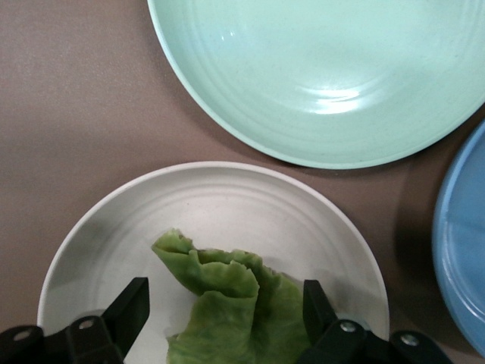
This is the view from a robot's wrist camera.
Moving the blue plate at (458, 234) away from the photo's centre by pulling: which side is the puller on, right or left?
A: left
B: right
B
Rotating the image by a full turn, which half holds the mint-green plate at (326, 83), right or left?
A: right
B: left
A
